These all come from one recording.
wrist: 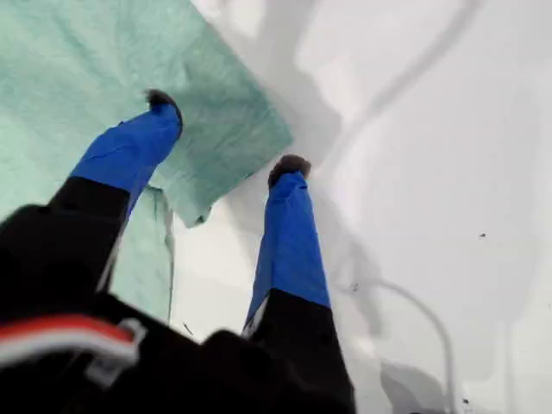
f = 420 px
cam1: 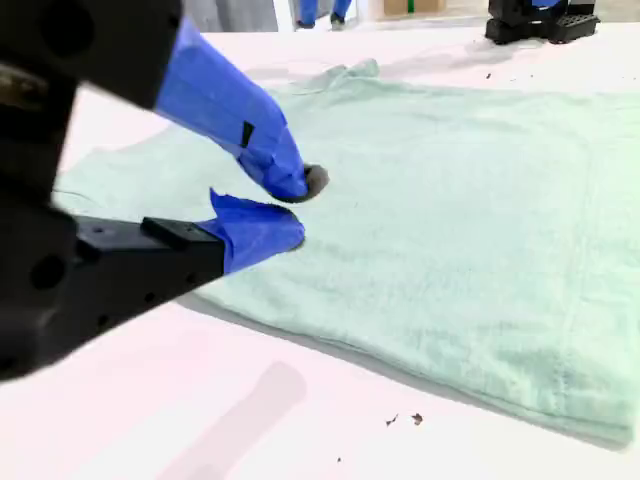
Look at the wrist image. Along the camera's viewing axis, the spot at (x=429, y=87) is 17.0 cm out.
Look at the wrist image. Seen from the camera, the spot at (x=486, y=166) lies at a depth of 17.3 cm.
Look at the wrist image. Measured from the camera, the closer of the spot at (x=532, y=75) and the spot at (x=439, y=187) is the spot at (x=532, y=75).
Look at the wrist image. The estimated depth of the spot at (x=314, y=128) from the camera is 19.4 cm.
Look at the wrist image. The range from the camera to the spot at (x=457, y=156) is 17.6 cm.
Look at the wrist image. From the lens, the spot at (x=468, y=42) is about 15.9 cm away.
